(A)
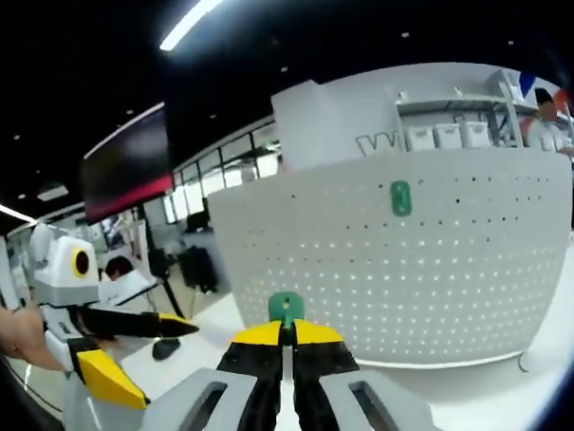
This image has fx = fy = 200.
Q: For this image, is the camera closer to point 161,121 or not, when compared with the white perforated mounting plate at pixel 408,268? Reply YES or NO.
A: NO
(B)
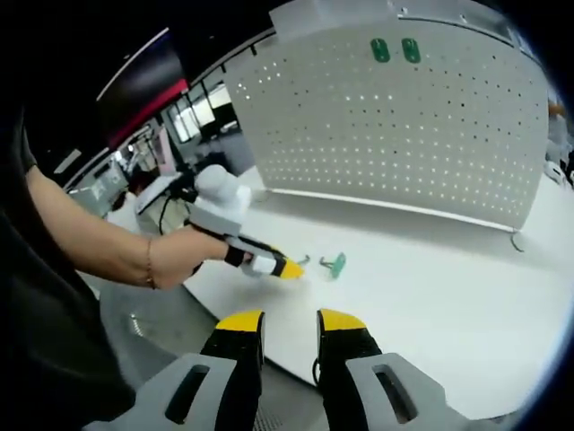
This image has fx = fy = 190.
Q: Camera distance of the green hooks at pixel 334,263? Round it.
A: 0.29m
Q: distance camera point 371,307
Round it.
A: 0.23m
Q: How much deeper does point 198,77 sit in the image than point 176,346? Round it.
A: 3.25m
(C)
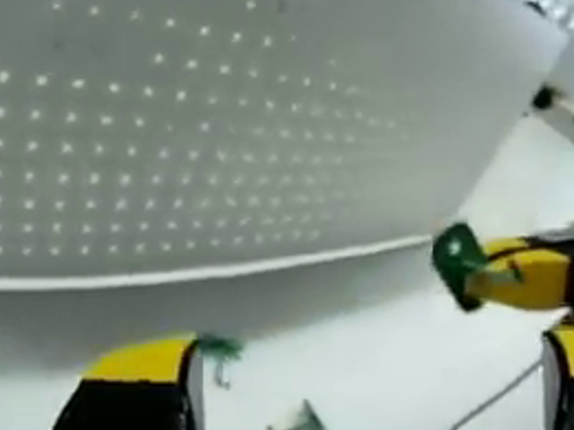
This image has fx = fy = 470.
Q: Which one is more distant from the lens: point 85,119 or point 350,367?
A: Point 350,367
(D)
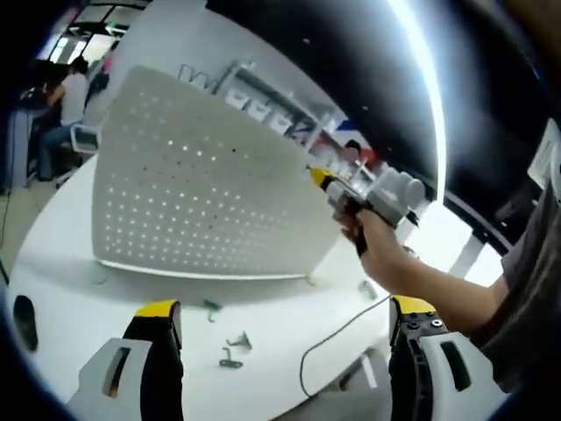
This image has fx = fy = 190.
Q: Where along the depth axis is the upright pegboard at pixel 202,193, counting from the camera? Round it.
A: 0.30m
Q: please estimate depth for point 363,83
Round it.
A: 2.20m
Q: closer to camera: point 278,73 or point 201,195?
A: Point 201,195
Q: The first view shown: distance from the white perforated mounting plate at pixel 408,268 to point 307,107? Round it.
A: 2.84m
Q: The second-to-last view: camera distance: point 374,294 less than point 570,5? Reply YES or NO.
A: YES
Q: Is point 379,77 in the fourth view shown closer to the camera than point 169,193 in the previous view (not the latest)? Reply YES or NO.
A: NO
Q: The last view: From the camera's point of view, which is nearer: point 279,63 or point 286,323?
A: Point 286,323
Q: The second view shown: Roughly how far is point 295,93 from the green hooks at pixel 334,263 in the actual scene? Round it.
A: 0.33m
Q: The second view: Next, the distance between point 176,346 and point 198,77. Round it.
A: 5.68m
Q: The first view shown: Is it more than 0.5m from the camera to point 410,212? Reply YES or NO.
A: NO
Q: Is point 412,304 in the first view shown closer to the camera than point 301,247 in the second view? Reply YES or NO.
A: YES
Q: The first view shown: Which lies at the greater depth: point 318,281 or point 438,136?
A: Point 438,136
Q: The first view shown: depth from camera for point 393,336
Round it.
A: 0.26m
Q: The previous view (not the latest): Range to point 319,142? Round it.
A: 0.43m
